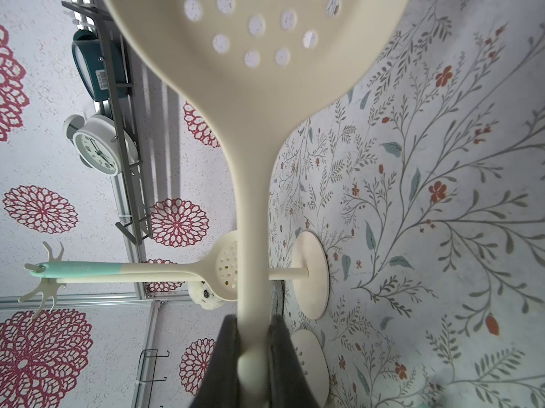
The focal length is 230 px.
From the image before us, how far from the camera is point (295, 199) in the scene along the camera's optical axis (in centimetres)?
49.9

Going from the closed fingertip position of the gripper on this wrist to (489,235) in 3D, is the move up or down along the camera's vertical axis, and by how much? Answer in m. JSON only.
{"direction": "up", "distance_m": 0.029}

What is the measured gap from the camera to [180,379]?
0.77 metres

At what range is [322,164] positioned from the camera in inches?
15.55

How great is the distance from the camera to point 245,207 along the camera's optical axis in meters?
0.10

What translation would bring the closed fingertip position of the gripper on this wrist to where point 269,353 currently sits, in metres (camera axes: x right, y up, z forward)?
(0.007, 0.002, -0.017)

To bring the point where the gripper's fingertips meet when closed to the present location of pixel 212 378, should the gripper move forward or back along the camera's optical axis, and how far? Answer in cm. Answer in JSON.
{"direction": "back", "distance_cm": 3.3}

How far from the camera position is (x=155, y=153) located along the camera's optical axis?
575mm

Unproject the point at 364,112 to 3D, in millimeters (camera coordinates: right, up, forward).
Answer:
(116, 109, 300)

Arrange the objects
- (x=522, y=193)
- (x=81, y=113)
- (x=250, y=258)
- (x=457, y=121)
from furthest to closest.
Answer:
(x=81, y=113)
(x=457, y=121)
(x=522, y=193)
(x=250, y=258)

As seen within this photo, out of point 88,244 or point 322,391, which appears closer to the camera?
point 322,391

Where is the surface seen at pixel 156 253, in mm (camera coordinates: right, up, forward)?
(-419, -166, 794)

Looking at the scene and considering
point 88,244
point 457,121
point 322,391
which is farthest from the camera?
point 88,244

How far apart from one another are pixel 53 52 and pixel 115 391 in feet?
2.93

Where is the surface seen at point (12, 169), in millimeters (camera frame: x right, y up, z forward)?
(-643, 80, 506)

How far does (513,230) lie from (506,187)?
1.06 inches

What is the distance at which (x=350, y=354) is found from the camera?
1.020 ft

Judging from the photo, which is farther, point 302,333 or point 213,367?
point 302,333

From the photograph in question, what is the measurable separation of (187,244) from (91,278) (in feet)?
1.67

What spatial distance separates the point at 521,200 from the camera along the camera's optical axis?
0.529ft

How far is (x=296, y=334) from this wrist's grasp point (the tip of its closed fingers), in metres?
0.36

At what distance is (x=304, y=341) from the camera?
0.39 meters

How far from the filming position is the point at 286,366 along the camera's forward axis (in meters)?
0.07

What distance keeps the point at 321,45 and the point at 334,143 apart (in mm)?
273

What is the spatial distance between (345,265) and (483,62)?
0.774 feet

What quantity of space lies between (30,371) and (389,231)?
1096 mm

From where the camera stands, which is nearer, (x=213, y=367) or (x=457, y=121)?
(x=213, y=367)
